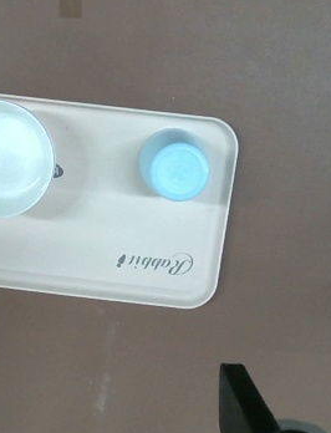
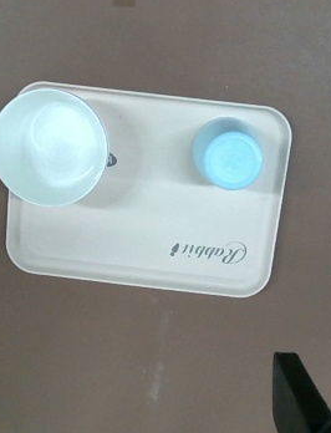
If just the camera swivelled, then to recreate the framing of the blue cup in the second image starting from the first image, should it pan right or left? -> left
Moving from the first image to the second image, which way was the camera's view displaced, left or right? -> left
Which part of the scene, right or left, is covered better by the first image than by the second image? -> right
